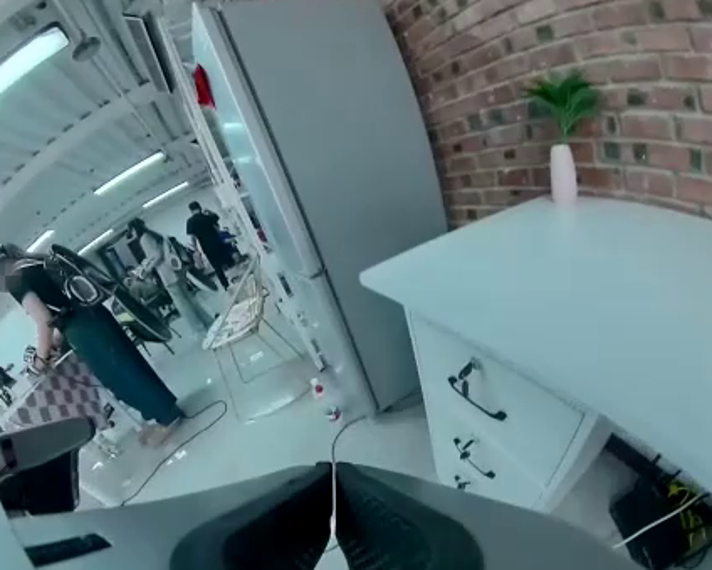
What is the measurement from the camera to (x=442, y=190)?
0.95 meters

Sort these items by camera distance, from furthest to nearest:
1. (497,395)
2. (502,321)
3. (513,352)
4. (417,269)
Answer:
(417,269)
(497,395)
(502,321)
(513,352)

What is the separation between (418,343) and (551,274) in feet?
0.80

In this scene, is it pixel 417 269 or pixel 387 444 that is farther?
pixel 387 444

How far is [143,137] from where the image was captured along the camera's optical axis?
2.99m

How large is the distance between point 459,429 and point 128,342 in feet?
5.18

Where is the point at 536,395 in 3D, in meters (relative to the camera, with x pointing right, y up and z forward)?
(0.198, -0.110, 0.228)

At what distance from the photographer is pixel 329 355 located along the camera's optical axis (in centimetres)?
110.4

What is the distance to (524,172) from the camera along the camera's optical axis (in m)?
0.65

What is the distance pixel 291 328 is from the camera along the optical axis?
2069 mm

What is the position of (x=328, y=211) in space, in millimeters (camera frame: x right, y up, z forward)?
(-74, 204, 698)

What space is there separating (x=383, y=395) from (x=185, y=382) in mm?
1819

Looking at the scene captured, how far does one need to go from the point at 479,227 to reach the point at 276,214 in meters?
0.52

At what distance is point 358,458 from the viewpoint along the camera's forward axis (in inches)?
32.22

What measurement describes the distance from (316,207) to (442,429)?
24.85 inches

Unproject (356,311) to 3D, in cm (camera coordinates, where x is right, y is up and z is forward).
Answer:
(0.3, -8.4, 80.2)

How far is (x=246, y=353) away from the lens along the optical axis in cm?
190.9

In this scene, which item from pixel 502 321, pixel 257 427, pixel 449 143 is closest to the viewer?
pixel 502 321

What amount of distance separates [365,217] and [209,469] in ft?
4.27

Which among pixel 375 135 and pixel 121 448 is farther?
pixel 121 448

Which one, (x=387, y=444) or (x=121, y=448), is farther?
(x=121, y=448)

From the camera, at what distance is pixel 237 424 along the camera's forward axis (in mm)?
1153

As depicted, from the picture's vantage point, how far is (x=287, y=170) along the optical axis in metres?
0.63
